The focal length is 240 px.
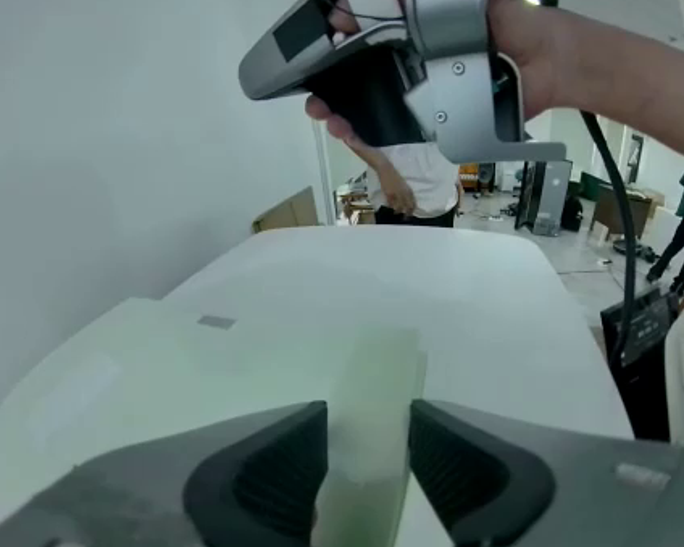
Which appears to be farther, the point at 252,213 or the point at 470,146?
the point at 252,213

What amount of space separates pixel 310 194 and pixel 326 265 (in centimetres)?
102.3

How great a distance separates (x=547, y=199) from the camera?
5.517 feet

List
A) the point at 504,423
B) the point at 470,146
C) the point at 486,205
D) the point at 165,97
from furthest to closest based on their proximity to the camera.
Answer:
the point at 486,205
the point at 165,97
the point at 470,146
the point at 504,423

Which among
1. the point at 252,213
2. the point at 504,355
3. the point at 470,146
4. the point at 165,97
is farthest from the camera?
the point at 252,213

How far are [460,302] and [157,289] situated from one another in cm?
59.7

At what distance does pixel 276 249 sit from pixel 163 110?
0.440 m

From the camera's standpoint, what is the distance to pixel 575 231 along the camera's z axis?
1999 millimetres

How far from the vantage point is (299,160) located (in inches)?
47.70

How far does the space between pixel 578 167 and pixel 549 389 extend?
153.30 inches

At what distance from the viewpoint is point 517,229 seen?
217.6cm

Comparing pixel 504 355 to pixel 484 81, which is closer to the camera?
pixel 484 81

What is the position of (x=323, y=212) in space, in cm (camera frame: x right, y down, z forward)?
(-12.6, -41.1, 160.5)

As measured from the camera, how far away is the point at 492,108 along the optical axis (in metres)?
0.082

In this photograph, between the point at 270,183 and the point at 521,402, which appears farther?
the point at 270,183

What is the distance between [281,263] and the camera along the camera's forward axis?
1.501ft

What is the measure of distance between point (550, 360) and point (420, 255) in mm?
263

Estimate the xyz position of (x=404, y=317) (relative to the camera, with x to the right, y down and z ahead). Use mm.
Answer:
(75, 53, 285)

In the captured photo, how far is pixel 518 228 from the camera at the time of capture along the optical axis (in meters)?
2.169

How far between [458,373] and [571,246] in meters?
2.692

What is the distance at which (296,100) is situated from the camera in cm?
111.0

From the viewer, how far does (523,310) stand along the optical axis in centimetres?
24.9

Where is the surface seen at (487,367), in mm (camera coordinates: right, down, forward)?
(138, 90, 199)
